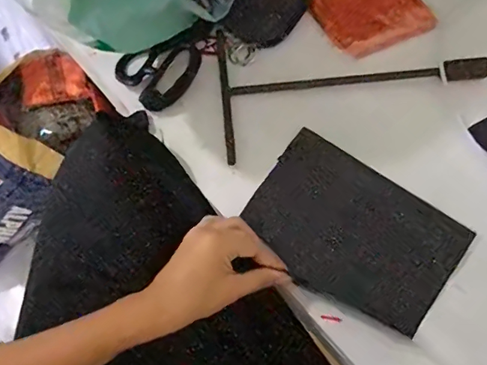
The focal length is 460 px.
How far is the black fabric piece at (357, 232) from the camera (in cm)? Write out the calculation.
Opposite edges: (261, 183), (439, 295)
Real size ≈ 20.5 cm
Size in pixels = √((439 - 261)² + (295 - 183)²) = 210 px
Distance from the camera = focal length × real size / size in pixels = 460 × 20.5 / 210 = 44.9 cm
